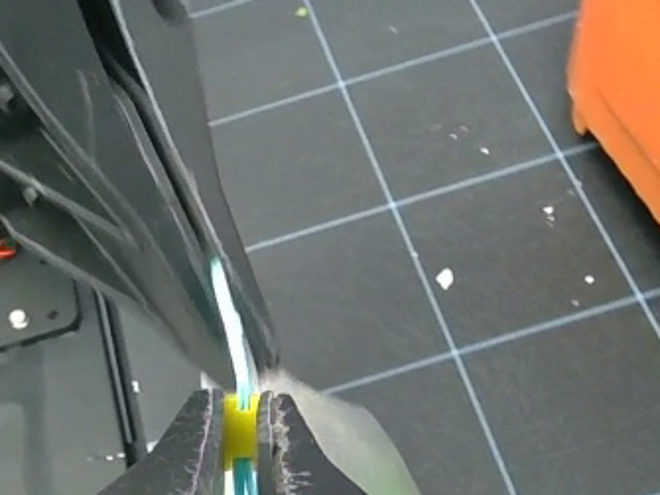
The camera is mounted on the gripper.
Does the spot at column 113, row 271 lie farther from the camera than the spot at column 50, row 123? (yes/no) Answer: yes
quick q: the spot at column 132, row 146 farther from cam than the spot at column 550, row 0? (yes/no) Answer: no
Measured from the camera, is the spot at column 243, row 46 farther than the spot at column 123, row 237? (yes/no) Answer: yes
